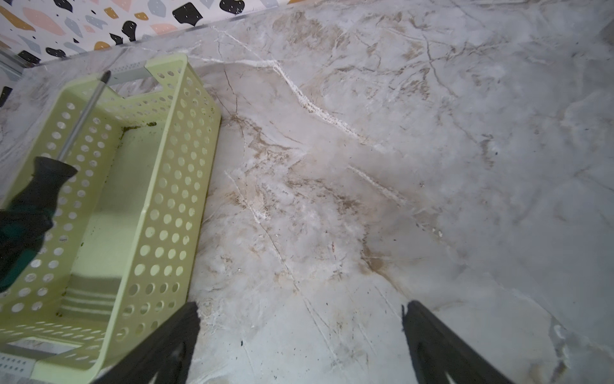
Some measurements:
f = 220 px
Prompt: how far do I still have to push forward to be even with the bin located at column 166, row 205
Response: About 11.6 cm.

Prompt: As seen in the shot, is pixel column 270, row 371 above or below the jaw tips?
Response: In the shot, pixel column 270, row 371 is below the jaw tips.

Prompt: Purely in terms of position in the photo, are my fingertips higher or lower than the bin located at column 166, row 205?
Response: The fingertips are lower in the photo.

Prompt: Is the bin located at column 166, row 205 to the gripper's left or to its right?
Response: That's left.

